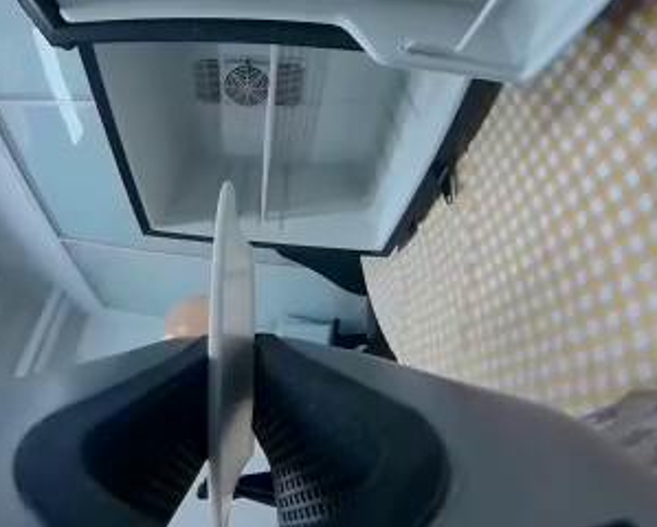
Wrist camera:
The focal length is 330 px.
**Depth order question: does point (60, 163) come after point (128, 367) going away from the camera?
1. No
2. Yes**
2

**Depth order question: does point (403, 51) come after point (216, 165) going away from the camera?
1. No
2. Yes**
1

**Depth order question: does point (293, 106) come after point (172, 293) going away from the camera?
1. Yes
2. No**
2

**From point (172, 293), how far is point (216, 165)?
1. 2055 mm
2. 3532 mm
3. 6071 mm
4. 10435 mm**
1

**How far into the scene is point (42, 75), counting from the camera?
1. 1557 mm
2. 861 mm**
2

**Kindly provide the distance between point (42, 75) and point (128, 367).
1. 1527 mm
2. 3850 mm
3. 2424 mm
4. 961 mm**
1

